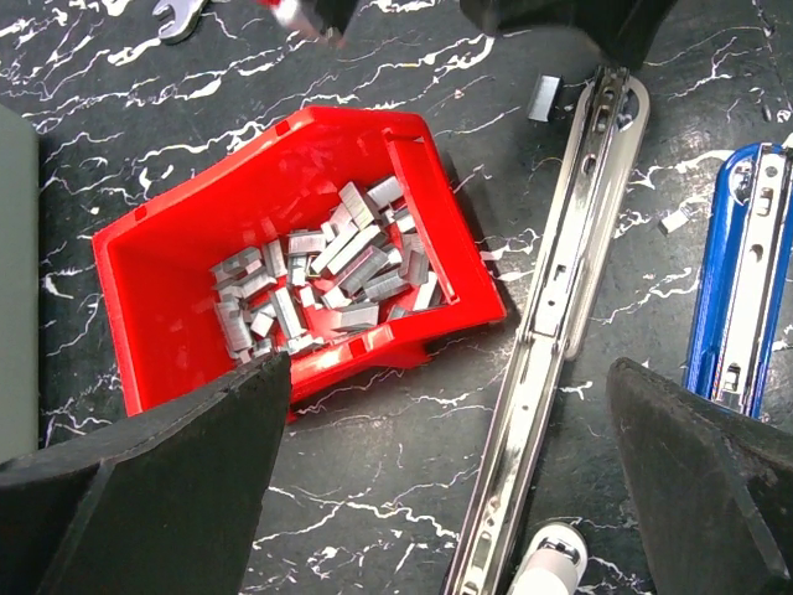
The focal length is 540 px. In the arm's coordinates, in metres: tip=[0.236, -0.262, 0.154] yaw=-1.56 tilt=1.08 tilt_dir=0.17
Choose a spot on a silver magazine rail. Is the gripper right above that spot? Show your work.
Silver magazine rail: pixel (565, 285)
Going straight down, the gripper lands at: (517, 380)
Offset right in the image ~ 0.023 m
Offset up in the image ~ 0.045 m
Image right, in the arm's axes = (cos(yaw), sin(yaw)) = (cos(-1.56), sin(-1.56)) = (0.011, -1.000)
Image up, in the arm's axes = (-sin(yaw), cos(yaw)) = (1.000, 0.011)
Move = offset right * image right + offset up * image up = 0.023 * (0.011, -1.000) + 0.045 * (1.000, 0.011) = (0.045, -0.023) m
New position = tip + move = (0.236, -0.262) + (0.045, -0.023) = (0.281, -0.285) m
Distance to move = sqrt(0.045**2 + (-0.023)**2) = 0.051 m
Lined up (within 0.02 m)? 0.051 >= 0.02, so no
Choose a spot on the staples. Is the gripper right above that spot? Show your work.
Staples: pixel (324, 267)
Going straight down, the gripper lands at: (517, 380)
Offset right in the image ~ -0.112 m
Offset up in the image ~ 0.066 m
Image right, in the arm's axes = (cos(yaw), sin(yaw)) = (cos(-1.56), sin(-1.56)) = (0.011, -1.000)
Image up, in the arm's axes = (-sin(yaw), cos(yaw)) = (1.000, 0.011)
Move = offset right * image right + offset up * image up = -0.112 * (0.011, -1.000) + 0.066 * (1.000, 0.011) = (0.065, 0.113) m
New position = tip + move = (0.236, -0.262) + (0.065, 0.113) = (0.301, -0.149) m
Distance to move = sqrt(0.065**2 + 0.113**2) = 0.130 m
Lined up (within 0.02 m)? 0.130 >= 0.02, so no
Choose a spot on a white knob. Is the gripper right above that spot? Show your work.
White knob: pixel (550, 563)
Going straight down, the gripper lands at: (517, 380)
Offset right in the image ~ 0.015 m
Offset up in the image ~ -0.076 m
Image right, in the arm's axes = (cos(yaw), sin(yaw)) = (cos(-1.56), sin(-1.56)) = (0.011, -1.000)
Image up, in the arm's axes = (-sin(yaw), cos(yaw)) = (1.000, 0.011)
Move = offset right * image right + offset up * image up = 0.015 * (0.011, -1.000) + (-0.076) * (1.000, 0.011) = (-0.076, -0.016) m
New position = tip + move = (0.236, -0.262) + (-0.076, -0.016) = (0.160, -0.278) m
Distance to move = sqrt((-0.076)**2 + (-0.016)**2) = 0.078 m
Lined up (within 0.02 m)? 0.078 >= 0.02, so no
